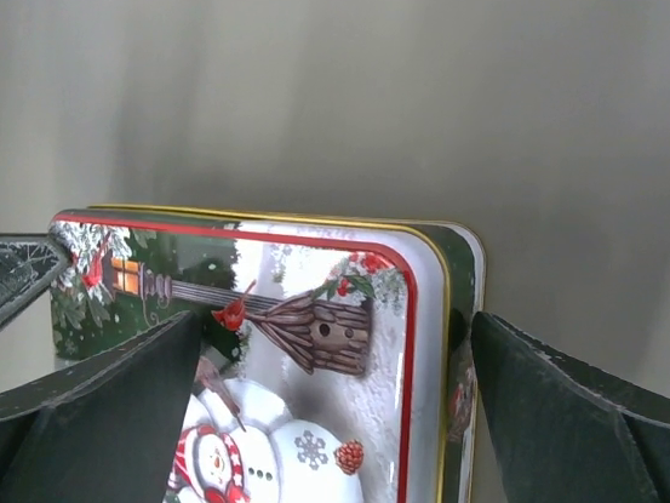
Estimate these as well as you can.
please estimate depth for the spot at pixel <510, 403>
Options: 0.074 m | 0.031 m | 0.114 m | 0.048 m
0.114 m

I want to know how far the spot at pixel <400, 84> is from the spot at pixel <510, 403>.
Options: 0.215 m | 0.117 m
0.117 m

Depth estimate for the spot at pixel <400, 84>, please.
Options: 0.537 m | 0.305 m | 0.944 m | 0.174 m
0.174 m

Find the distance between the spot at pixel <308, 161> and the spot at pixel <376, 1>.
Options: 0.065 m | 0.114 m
0.065 m

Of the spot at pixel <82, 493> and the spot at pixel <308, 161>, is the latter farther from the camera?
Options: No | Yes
Yes

